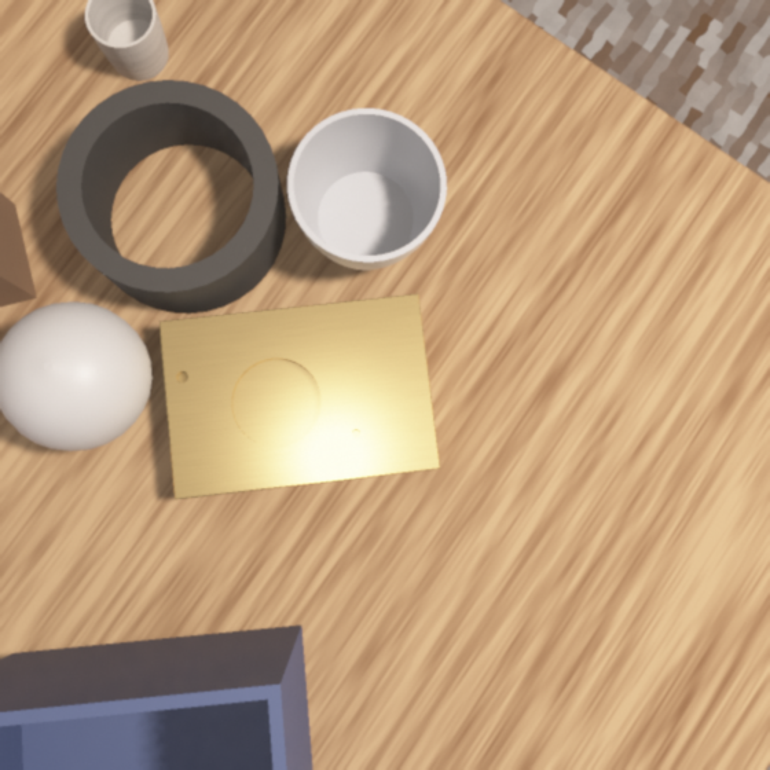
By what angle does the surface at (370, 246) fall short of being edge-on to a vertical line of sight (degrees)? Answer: approximately 90°
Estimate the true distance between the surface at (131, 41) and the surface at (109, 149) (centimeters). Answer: approximately 7 centimetres
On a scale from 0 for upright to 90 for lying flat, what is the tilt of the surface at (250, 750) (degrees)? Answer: approximately 90°
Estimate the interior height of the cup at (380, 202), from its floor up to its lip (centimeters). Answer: approximately 5 centimetres
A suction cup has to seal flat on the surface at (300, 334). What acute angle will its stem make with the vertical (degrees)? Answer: approximately 0°
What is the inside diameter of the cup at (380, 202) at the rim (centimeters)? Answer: approximately 6 centimetres
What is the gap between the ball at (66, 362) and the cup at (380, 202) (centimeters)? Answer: approximately 9 centimetres
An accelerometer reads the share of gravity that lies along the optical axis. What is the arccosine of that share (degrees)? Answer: approximately 7°
